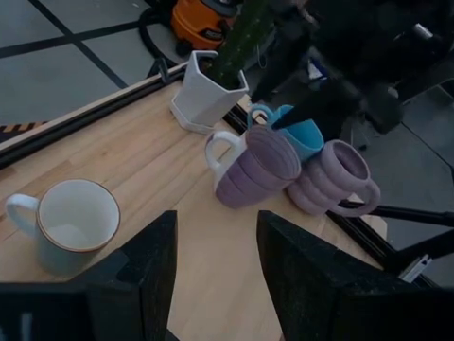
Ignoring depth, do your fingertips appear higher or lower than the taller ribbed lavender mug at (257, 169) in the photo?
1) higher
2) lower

2)

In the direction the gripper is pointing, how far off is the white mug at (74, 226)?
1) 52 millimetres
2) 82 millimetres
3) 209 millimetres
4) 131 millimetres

3)

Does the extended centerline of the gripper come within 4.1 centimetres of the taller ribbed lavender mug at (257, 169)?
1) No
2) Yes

1)

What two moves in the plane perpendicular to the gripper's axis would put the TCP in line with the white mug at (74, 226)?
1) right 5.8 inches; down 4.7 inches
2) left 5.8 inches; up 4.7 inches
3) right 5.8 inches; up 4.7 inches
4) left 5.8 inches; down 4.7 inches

4)

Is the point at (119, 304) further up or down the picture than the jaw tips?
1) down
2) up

1)

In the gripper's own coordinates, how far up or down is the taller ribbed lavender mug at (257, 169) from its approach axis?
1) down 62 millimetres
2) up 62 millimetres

1)

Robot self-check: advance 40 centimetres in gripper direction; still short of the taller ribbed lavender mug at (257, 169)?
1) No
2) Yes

1)

